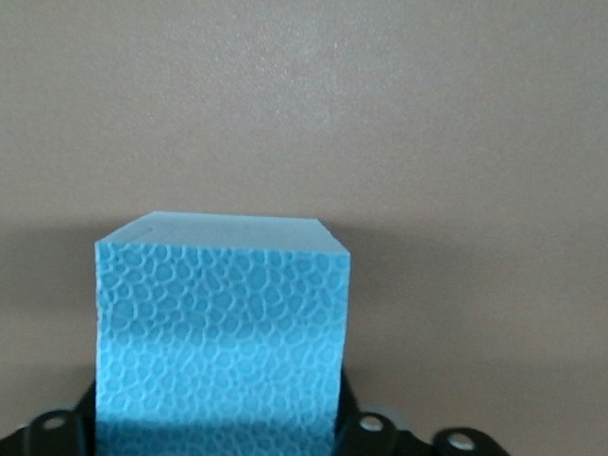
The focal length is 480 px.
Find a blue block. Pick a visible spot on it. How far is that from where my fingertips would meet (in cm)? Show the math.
Where the fingertips would meet: pixel (225, 376), depth ≈ 16.4 cm
Blue block: pixel (222, 308), depth ≈ 11.7 cm
Forward = object depth - fingertip depth = 11.7 - 16.4 = -4.7 cm
Right of the fingertips ≈ 0.2 cm
Down from the fingertips ≈ -3.5 cm
Straight-line distance = √(forward² + right² + down²) = √((-4.7)² + 0.2² + (-3.5)²) = 5.9 cm
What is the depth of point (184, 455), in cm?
12.1
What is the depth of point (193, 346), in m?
0.118
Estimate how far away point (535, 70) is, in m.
0.164
